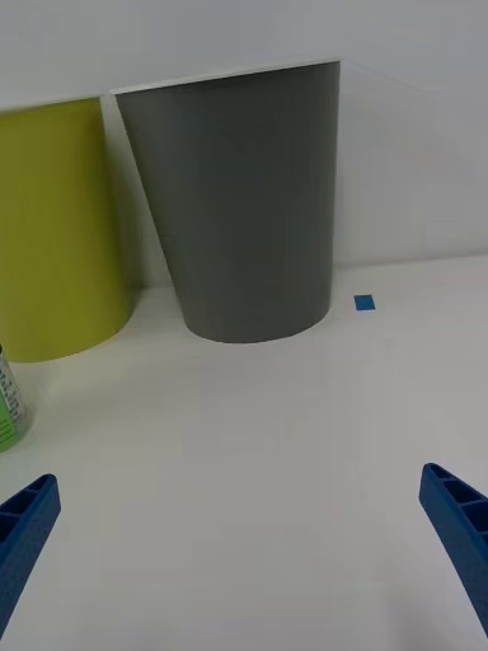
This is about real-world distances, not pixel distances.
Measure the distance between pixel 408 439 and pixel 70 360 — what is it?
1.066 feet

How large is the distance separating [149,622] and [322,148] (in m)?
0.358

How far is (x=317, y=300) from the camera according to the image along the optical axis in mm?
486

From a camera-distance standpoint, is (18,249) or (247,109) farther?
(18,249)

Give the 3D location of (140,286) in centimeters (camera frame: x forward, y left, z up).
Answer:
(64.8, 13.4, 5.0)

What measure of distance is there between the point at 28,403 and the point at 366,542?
0.305 metres

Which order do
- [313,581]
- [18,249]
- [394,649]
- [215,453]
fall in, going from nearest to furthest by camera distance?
[394,649], [313,581], [215,453], [18,249]

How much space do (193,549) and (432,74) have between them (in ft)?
1.673

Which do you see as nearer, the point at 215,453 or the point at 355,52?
the point at 215,453

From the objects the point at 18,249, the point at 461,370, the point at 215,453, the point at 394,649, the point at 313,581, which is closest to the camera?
the point at 394,649

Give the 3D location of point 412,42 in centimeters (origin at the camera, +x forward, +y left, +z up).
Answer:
(50.7, -17.0, 28.5)

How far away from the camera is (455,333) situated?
0.446 metres

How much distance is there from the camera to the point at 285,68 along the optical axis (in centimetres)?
35.8

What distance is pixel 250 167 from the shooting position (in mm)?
391

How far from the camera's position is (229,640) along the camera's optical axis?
0.223 metres

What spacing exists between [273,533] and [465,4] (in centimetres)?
51.9

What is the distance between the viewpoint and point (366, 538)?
0.864 feet

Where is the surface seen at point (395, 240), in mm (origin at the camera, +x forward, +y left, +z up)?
(610, -185, 103)

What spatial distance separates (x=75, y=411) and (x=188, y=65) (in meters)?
0.371

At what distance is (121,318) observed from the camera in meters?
0.538

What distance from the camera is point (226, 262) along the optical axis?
1.427 ft

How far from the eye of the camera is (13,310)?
1.515 feet
